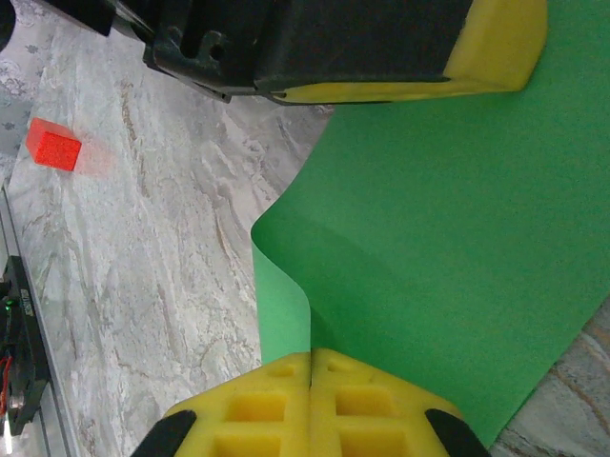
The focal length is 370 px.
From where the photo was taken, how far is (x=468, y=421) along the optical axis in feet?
0.31

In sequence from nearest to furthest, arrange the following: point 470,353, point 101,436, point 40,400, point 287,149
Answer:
point 470,353
point 287,149
point 101,436
point 40,400

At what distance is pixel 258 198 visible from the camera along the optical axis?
160mm

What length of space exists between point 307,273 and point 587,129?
0.301 ft

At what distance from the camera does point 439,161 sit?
108 mm

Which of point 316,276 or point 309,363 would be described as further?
point 316,276

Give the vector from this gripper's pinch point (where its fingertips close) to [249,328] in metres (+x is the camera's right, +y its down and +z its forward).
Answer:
(-0.024, 0.005, 0.058)

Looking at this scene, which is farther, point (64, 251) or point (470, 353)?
point (64, 251)

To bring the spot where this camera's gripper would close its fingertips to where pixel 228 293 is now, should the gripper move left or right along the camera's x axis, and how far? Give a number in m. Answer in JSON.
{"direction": "left", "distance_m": 0.035}

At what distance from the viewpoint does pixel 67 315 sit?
29.4cm

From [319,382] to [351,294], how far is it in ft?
0.17

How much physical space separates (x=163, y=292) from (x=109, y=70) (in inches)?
9.05

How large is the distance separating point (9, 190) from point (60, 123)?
0.721 ft

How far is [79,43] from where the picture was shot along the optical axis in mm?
400

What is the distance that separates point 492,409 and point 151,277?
18.3 cm

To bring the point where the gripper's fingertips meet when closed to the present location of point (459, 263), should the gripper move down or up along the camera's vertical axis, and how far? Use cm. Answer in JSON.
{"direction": "up", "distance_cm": 2.6}

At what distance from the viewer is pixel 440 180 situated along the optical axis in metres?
0.11

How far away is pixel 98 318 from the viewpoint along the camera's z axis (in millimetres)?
253

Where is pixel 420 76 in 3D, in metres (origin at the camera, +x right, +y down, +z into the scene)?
(0.022, -0.029, 0.071)

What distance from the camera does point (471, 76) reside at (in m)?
0.07

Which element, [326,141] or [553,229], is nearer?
[553,229]

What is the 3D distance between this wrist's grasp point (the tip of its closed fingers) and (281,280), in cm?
4.3

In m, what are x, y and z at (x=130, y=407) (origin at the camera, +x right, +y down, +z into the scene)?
(-0.099, 0.100, 0.206)

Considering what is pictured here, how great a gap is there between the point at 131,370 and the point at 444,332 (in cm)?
18.4

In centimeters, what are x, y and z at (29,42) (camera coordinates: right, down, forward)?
(-38.1, -25.7, 50.7)

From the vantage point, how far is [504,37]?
7.5 cm

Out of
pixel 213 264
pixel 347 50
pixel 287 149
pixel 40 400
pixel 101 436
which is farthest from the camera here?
pixel 40 400
